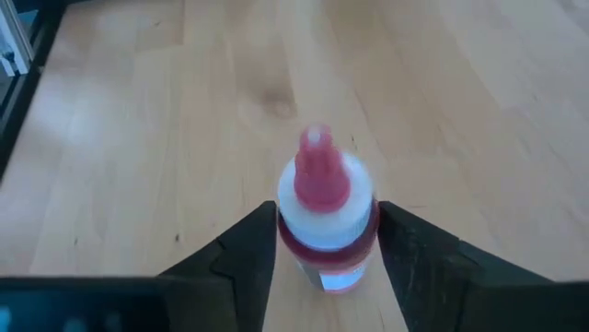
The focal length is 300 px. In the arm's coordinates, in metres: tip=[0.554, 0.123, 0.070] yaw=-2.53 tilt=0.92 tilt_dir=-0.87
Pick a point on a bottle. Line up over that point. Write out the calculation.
Bottle: at (328, 211)
Where the gripper would land: (322, 215)
Offset right in the image ≈ 0.001 m
Offset up in the image ≈ -0.008 m
Image right, in the arm's axes = (cos(yaw), sin(yaw)) = (cos(-2.53), sin(-2.53)) = (-0.819, -0.574)
Image up, in the arm's axes = (-sin(yaw), cos(yaw)) = (0.574, -0.819)
Move = offset right · image right + offset up · image up = 0.001 · (-0.819, -0.574) + (-0.008) · (0.574, -0.819) = (-0.005, 0.006) m
Goal = tip + move = (0.554, 0.123) + (-0.005, 0.006) = (0.549, 0.129) m
Length of the move = √((-0.005)² + 0.006²) = 0.008 m
Lined up before moving (within 0.02 m)? 0.008 < 0.02, so yes
